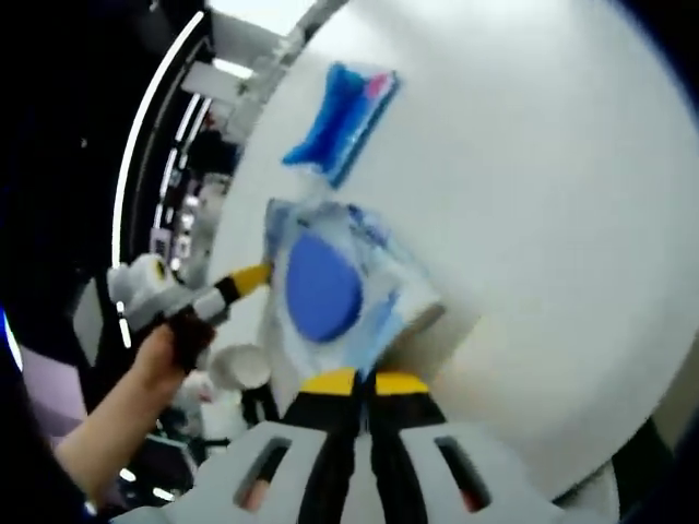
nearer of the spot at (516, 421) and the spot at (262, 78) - the spot at (516, 421)
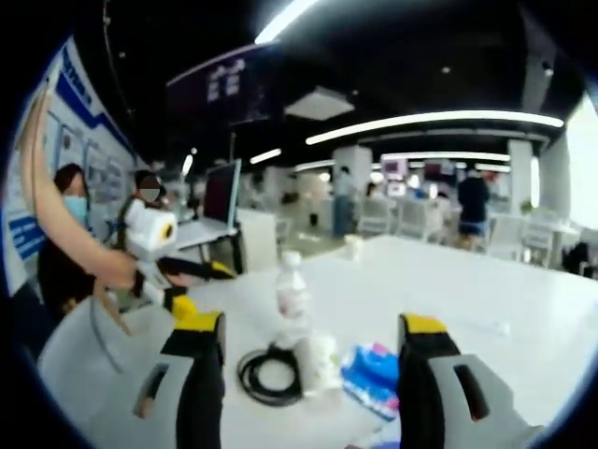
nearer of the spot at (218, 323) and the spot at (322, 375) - the spot at (218, 323)
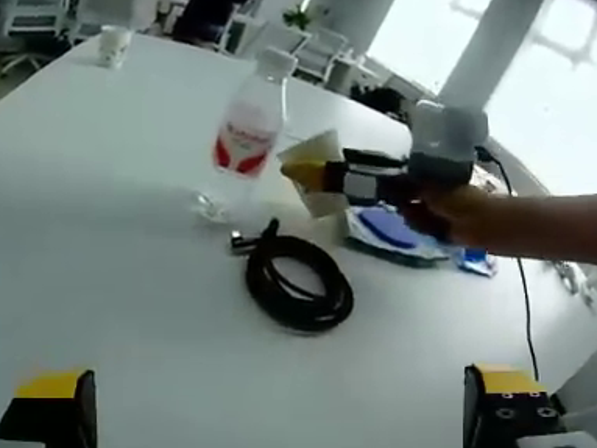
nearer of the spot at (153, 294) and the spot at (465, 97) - the spot at (153, 294)
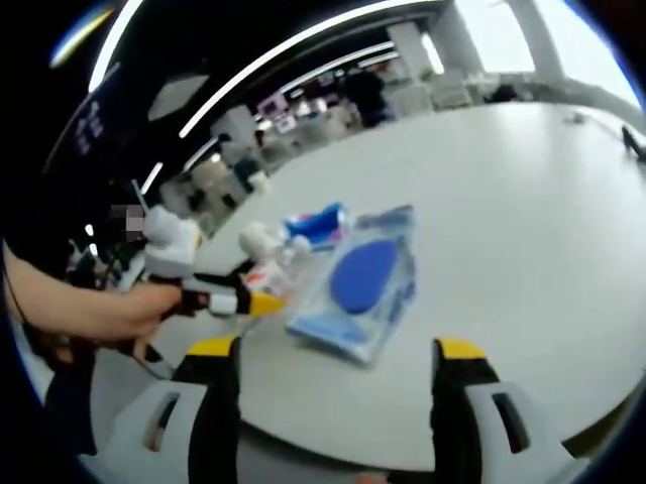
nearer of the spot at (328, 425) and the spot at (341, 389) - the spot at (328, 425)
